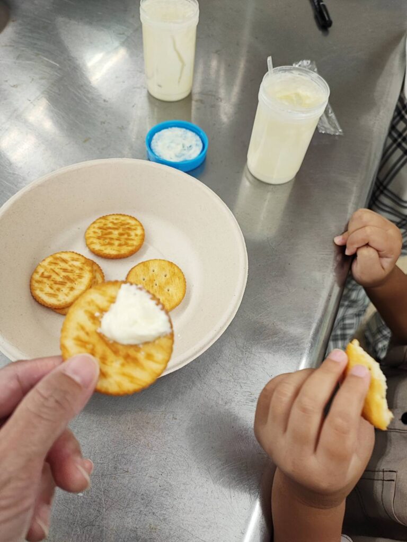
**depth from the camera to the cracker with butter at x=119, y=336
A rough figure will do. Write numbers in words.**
Twenty-three centimetres

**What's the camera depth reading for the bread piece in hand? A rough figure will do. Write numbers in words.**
Twenty-six centimetres

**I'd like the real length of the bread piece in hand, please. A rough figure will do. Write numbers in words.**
Five centimetres

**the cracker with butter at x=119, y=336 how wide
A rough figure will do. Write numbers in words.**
Five centimetres

